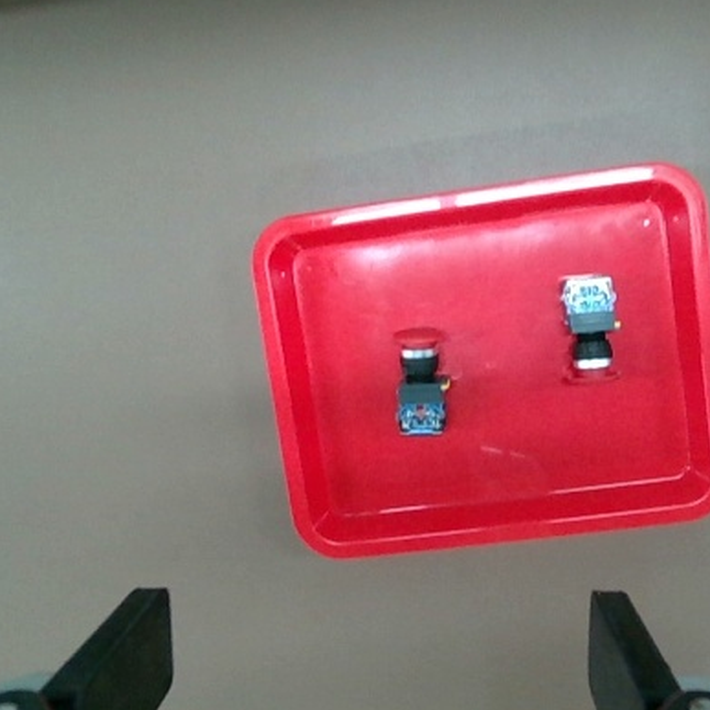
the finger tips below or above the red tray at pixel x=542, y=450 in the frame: Below
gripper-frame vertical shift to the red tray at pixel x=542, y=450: 2.3 in down
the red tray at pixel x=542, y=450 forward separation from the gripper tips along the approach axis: 15.2 in
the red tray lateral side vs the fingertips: Right
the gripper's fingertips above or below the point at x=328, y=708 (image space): Above
